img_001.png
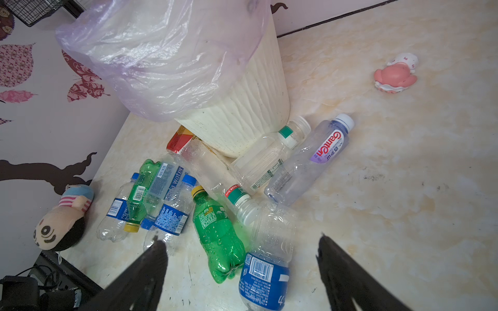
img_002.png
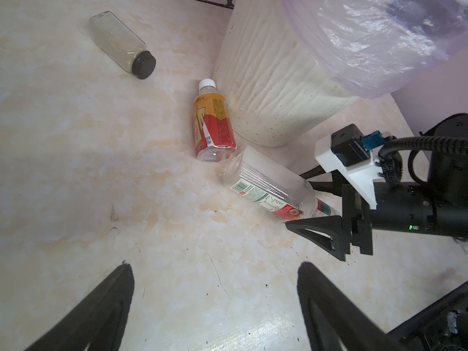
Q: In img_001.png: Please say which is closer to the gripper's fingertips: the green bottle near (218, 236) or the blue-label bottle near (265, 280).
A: The blue-label bottle.
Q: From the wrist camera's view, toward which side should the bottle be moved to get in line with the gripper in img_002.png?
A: Right.
